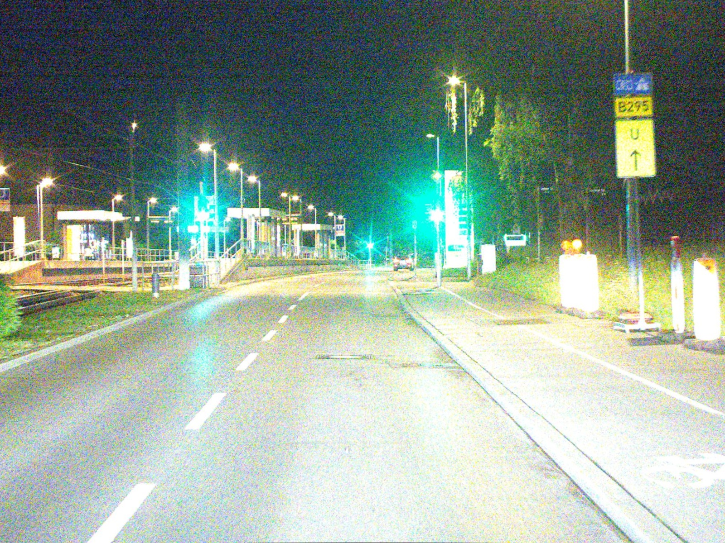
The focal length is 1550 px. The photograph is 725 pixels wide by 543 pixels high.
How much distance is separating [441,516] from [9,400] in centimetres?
751

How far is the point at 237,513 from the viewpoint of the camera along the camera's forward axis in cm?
909

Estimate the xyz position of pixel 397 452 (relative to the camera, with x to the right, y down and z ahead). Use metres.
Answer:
(0.27, 1.37, 11.82)

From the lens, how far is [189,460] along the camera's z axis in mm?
11344

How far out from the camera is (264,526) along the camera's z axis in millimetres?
8674

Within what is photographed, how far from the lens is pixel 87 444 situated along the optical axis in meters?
12.2

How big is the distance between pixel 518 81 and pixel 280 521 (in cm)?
5390

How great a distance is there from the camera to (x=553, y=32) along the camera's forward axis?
41.8 metres

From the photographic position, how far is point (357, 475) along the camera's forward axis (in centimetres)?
1064

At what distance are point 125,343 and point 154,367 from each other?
5.41 m

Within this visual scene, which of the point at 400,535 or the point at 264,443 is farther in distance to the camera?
the point at 264,443

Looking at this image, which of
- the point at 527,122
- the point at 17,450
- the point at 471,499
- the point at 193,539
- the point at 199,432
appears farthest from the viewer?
the point at 527,122

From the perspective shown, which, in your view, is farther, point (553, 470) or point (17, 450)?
point (17, 450)

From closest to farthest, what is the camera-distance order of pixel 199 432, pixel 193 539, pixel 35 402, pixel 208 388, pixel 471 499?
pixel 193 539 < pixel 471 499 < pixel 199 432 < pixel 35 402 < pixel 208 388

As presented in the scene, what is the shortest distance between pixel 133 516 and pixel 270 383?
8.84 meters

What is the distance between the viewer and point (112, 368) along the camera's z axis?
19.6 m

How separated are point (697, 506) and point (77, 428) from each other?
6042 mm

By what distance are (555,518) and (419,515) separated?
0.80m

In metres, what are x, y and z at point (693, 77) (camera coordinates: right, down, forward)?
(9.72, -5.67, 45.51)

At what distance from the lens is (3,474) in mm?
10475

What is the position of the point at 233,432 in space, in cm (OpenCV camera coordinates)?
(-109, 135, 1311)

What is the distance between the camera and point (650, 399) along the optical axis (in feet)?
48.5

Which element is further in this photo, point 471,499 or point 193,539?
point 471,499
